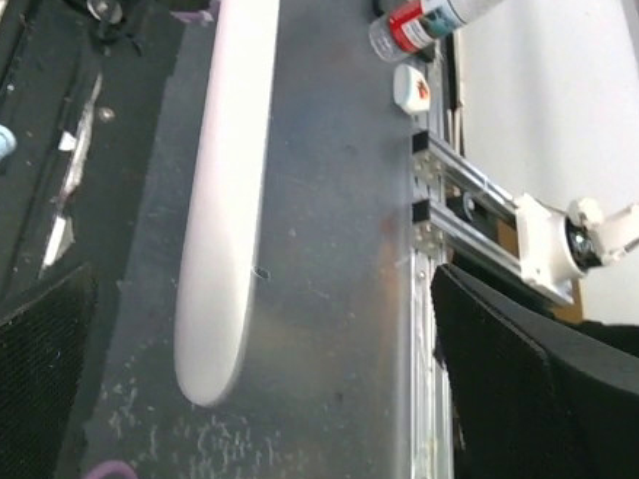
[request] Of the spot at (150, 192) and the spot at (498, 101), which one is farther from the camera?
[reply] The spot at (498, 101)
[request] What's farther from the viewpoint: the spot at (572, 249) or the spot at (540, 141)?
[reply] The spot at (540, 141)
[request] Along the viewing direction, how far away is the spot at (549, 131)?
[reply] 2.4 m
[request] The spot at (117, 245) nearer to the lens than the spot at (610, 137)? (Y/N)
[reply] Y
